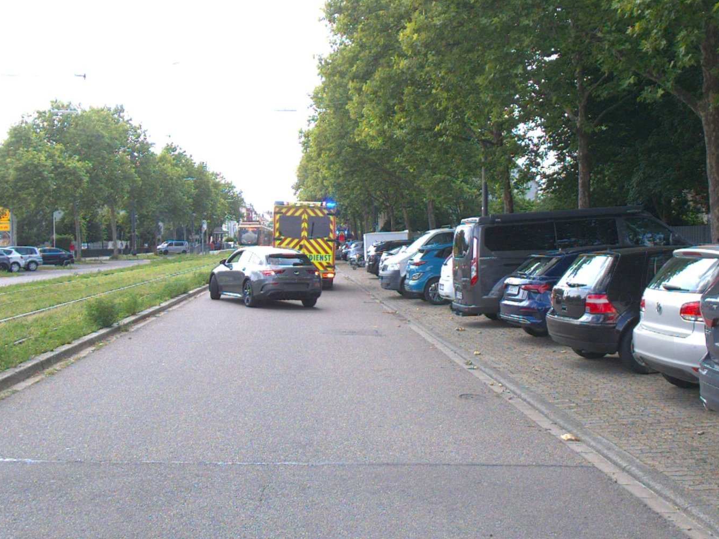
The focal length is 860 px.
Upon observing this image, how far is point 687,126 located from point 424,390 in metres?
19.9

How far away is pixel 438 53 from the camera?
700 inches

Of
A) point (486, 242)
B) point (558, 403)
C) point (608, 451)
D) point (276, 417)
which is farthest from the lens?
point (486, 242)

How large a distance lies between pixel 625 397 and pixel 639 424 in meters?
1.30

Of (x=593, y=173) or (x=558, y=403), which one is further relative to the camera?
(x=593, y=173)

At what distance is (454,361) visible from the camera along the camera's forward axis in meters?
12.1

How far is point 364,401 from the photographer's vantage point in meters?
8.86

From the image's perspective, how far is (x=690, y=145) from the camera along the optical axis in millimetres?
29991

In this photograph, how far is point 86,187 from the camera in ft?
233

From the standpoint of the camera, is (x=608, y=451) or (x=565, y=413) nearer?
(x=608, y=451)

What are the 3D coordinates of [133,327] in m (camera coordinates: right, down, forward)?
(-3.98, 0.98, 15.18)

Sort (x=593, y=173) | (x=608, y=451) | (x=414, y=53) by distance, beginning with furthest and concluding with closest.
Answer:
(x=593, y=173) → (x=414, y=53) → (x=608, y=451)

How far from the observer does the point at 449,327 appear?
1657 centimetres

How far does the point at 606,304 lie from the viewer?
10257 millimetres

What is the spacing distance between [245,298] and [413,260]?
4.91 meters

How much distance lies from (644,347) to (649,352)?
0.09m

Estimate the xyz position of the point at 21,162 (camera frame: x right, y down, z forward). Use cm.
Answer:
(-2143, -645, 5438)

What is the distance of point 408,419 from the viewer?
310 inches

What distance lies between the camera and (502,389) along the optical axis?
384 inches

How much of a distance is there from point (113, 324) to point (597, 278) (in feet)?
26.3

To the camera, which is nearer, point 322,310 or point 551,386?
point 551,386

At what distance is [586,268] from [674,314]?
3.30m

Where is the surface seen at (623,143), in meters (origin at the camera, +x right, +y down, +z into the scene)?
(11.40, -5.19, 37.31)
